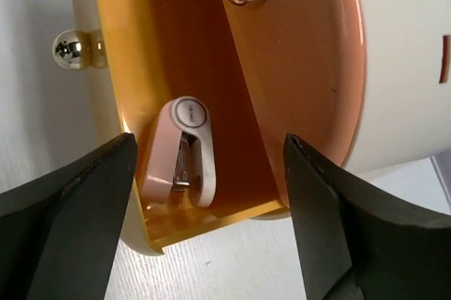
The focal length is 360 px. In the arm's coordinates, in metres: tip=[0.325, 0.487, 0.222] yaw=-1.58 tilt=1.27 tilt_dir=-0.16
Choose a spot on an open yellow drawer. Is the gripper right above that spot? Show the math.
Open yellow drawer: pixel (126, 61)
Where the gripper would land: (162, 169)
Error right in the picture: about -0.024 m
Error up in the picture: about 0.076 m
Picture right, in the arm's axes = (cos(yaw), sin(yaw)) = (cos(-1.58), sin(-1.58)) = (-0.009, -1.000)
Picture up, in the arm's axes = (-sin(yaw), cos(yaw)) = (1.000, -0.009)
Move = error right * picture right + error up * picture up = -0.024 * (-0.009, -1.000) + 0.076 * (1.000, -0.009) = (0.076, 0.023) m
New position = tip + move = (0.325, 0.487) + (0.076, 0.023) = (0.401, 0.510) m
Distance to move = sqrt(0.076^2 + 0.023^2) = 0.079 m
Lined up (within 0.02 m)? 0.079 >= 0.02, so no
